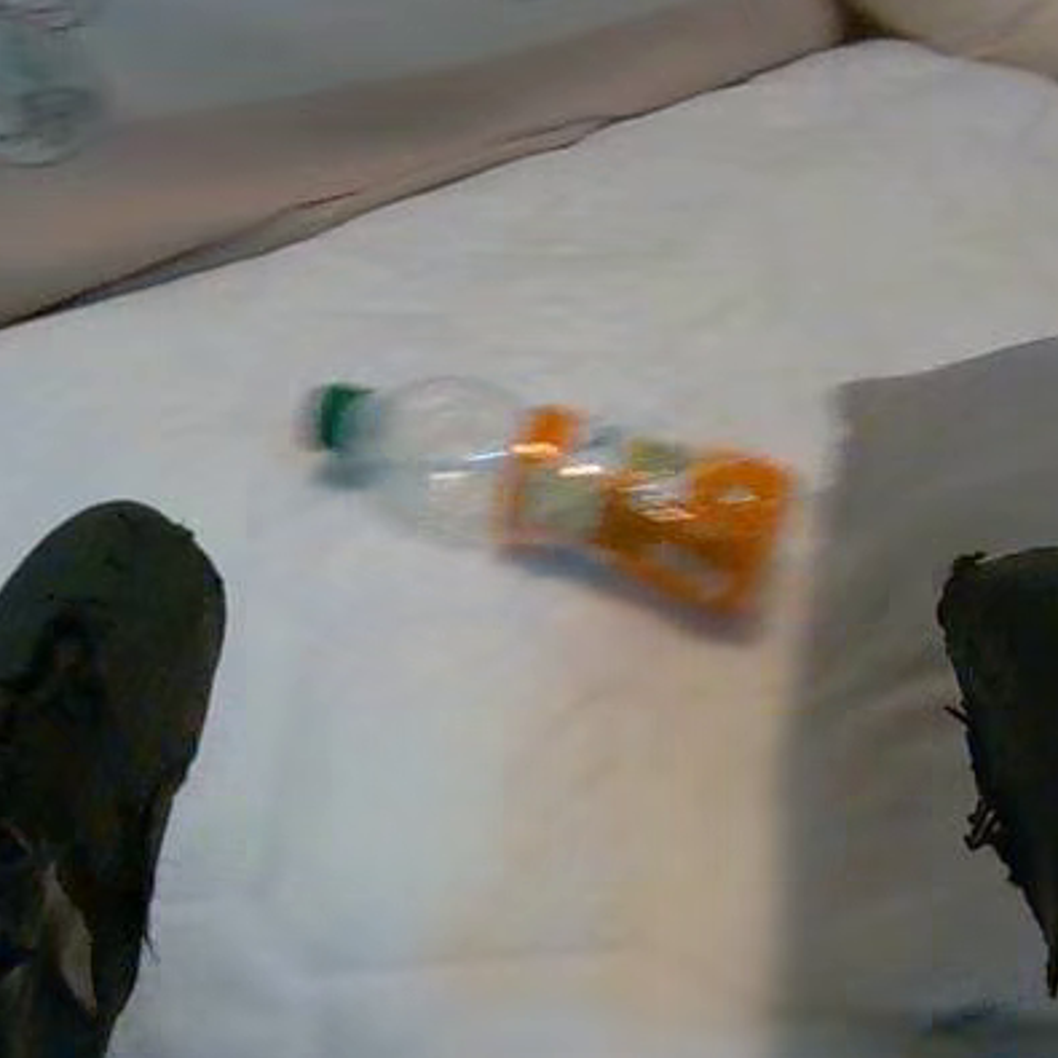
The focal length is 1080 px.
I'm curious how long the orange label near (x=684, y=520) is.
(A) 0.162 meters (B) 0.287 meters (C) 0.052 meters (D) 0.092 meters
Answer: D
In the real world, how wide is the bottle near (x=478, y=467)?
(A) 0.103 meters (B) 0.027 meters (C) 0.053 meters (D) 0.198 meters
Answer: C
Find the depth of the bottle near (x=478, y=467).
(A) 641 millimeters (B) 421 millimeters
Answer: B
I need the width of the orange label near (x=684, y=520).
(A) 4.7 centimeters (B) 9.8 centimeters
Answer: A
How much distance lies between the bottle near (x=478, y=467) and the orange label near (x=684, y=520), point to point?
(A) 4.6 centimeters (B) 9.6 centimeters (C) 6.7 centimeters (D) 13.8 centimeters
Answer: B
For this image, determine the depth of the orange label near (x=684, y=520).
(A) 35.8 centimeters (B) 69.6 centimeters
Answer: A
